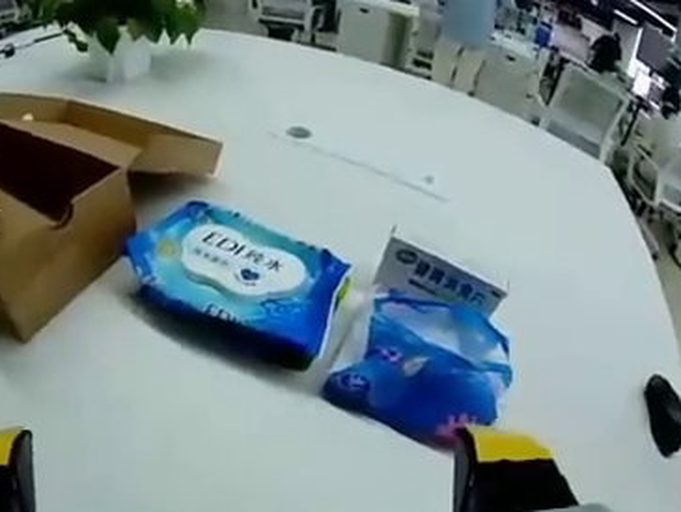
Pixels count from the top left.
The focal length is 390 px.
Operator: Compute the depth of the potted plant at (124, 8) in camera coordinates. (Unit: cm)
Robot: 55.4 cm
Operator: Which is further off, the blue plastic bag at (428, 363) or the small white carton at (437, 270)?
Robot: the small white carton
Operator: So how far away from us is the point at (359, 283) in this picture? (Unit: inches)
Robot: 15.0 in
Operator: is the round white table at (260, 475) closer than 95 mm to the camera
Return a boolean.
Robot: false
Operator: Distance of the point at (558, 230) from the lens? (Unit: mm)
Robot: 553 mm
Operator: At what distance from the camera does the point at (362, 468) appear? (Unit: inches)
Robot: 9.8 in
